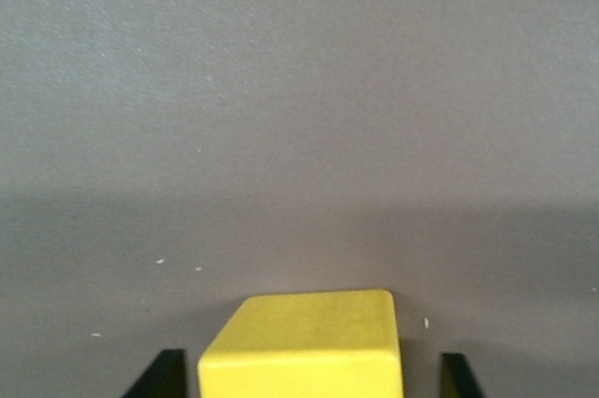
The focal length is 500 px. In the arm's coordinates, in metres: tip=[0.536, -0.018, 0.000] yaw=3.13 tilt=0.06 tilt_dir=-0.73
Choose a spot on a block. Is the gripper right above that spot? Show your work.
Block: at (302, 396)
Going straight down, the gripper lands at: (317, 371)
Error right in the image ≈ 0.002 m
Error up in the image ≈ 0.015 m, after correcting for the viewing angle (in raw pixels, the point is below the landing spot)
Image right, in the arm's axes = (cos(yaw), sin(yaw)) = (cos(3.13), sin(3.13)) = (-1.000, 0.012)
Image up, in the arm's axes = (-sin(yaw), cos(yaw)) = (-0.012, -1.000)
Move = error right * image right + error up * image up = 0.002 * (-1.000, 0.012) + 0.015 * (-0.012, -1.000) = (-0.002, -0.015) m
New position = tip + move = (0.536, -0.018) + (-0.002, -0.015) = (0.534, -0.033) m
Length of the move = sqrt((-0.002)^2 + (-0.015)^2) = 0.015 m
Lined up (within 0.02 m)? 0.015 < 0.02, so yes
